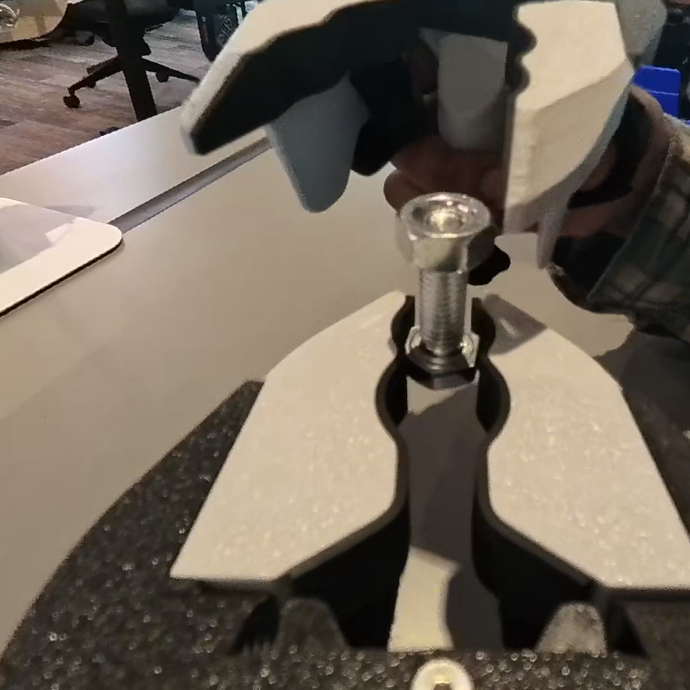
**Question:** depth of the grey table @ (97, 389)
Round it.
**Answer:** The z-distance from the camera to the grey table @ (97, 389) is 34 cm.

**Question:** How far does the camera sit from the nut @ (440, 355)? Round it.
**Answer:** The z-distance from the camera to the nut @ (440, 355) is 11 cm.

**Question:** How big is the depth gap between pixel (191, 44) and the bolt @ (442, 275)? Round it.
**Answer:** Relative to the camera, pixel (191, 44) is deeper than the bolt @ (442, 275) by 419 cm.

**Question:** How much distance separates the camera from pixel (202, 288)? Round it.
**Answer:** Along the camera's viewing axis, pixel (202, 288) is 41 cm out.

**Question:** Which lies at the greater depth: pixel (471, 212) or pixel (383, 35)?
**Answer:** Between pixel (471, 212) and pixel (383, 35), the one lying at greater depth is pixel (383, 35).

**Question:** camera to pixel (249, 67) distance pls
Round it.
**Answer:** Looking through the camera, pixel (249, 67) is about 12 cm away.

**Question:** How far does pixel (202, 288) sit from the grey table @ (97, 389)? Round it.
**Answer:** The actual distance between the grey table @ (97, 389) and pixel (202, 288) is close to 11 cm.

**Question:** Need the farther of pixel (131, 283) and pixel (151, 506) from the camera.
**Answer:** Of pixel (131, 283) and pixel (151, 506), the one sitting further away is pixel (131, 283).

